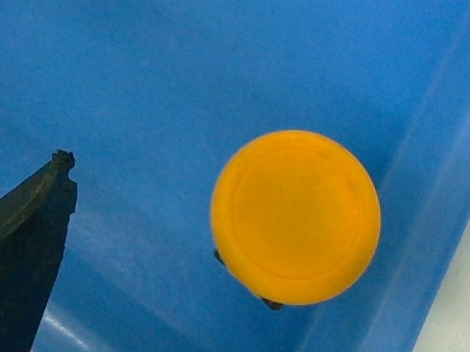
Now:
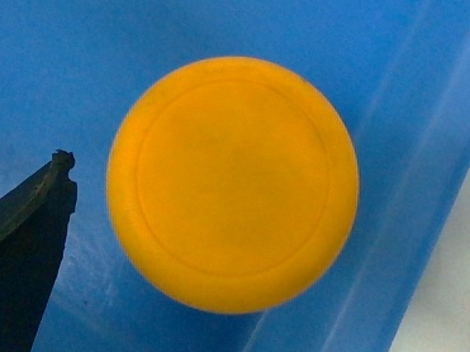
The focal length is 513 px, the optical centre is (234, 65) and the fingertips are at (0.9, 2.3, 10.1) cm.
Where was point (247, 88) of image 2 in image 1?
[303, 153]
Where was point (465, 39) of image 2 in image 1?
out of view
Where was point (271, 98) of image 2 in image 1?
[319, 160]
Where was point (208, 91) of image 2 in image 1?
[277, 155]
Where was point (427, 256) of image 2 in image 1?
[443, 274]
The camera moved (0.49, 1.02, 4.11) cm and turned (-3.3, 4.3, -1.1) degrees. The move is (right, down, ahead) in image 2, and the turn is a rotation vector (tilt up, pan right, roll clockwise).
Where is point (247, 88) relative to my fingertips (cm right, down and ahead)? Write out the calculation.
Same point in image 1: (303, 153)
Lens distortion: small
Corrected for the turn = (303, 153) rotated by (3.3, -4.3, 1.1) degrees = (262, 123)
Shift in y = 123 - 88 = 35 px
Pixels from centre = 123 - 65 = 58 px
Depth = (focal length · move down - pixels from centre · move ahead) / shift = (513 · 1.02 - 58 · 4.11) / 35 = (523.26 - 238.38) / 35 = 284.88 / 35 = 8.1 cm
Right of the camera = (x - centre x) · depth / focal length = (247 - 234) · 8.1 / 513 = 0.2 cm
Down from the camera = (y - centre y) · depth / focal length = (88 - 65) · 8.1 / 513 = 0.4 cm
From the fingertips = (right, down, depth) - fingertips = (0.2, 0.4, 8.1) - (0.9, 2.3, 10.1) = (-0.7, -1.9, -2.0) cm
Would the fingertips close on that exact spot? no
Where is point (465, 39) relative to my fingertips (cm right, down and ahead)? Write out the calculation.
Same point in image 1: out of view, so can't triangulate
Depth ≈ 13.7 cm
Right of the camera = (x - centre x) · depth / focal length = (465 - 234) · 13.7 / 513 = 6.2 cm
Down from the camera = (y - centre y) · depth / focal length = (39 - 65) · 13.7 / 513 = -0.7 cm
From the fingertips = (right, down, depth) - fingertips = (6.2, -0.7, 13.7) - (0.9, 2.3, 10.1) = (5.3, -3.0, 3.6) cm
Would the fingertips close on that exact spot? no
